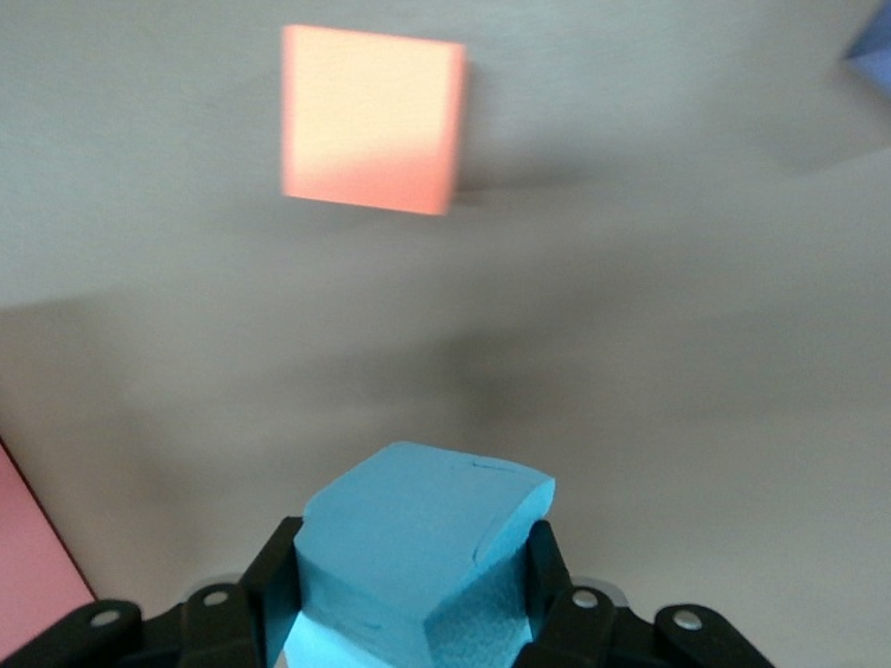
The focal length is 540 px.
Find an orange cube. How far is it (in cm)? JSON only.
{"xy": [371, 120], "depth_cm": 20.1}
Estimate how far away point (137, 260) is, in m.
0.29
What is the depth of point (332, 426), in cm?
32.2
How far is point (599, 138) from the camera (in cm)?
25.1
